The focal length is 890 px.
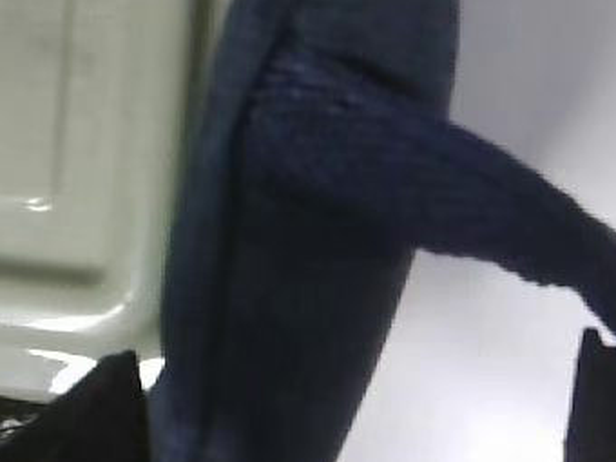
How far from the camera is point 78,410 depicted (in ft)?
0.328

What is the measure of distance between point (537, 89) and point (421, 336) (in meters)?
0.074

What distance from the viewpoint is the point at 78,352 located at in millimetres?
179

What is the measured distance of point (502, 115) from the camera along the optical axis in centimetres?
22.6

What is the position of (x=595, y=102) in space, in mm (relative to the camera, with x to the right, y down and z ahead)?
(71, -32, 215)

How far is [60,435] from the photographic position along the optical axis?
95 millimetres

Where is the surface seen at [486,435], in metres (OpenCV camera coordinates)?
(0.049, 0.056, 0.240)

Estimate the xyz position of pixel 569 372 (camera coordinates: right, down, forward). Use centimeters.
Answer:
(6.8, 3.7, 22.7)

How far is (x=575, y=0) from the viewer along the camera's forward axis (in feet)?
0.704

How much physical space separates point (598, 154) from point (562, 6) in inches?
1.49

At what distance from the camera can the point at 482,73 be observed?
22.7 centimetres

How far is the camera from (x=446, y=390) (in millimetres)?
243

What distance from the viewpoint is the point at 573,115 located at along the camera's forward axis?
0.218m

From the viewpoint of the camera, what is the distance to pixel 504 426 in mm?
238
